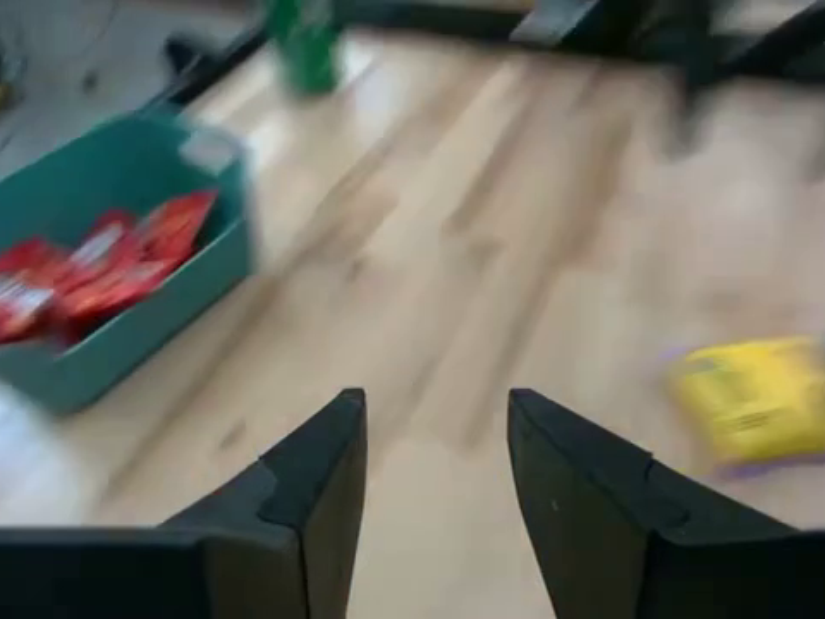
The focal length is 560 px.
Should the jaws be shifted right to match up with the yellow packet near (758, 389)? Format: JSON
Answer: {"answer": true}
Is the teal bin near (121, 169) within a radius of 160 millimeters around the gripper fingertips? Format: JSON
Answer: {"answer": false}
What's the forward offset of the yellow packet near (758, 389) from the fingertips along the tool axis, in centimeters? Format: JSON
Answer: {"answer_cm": 14.7}
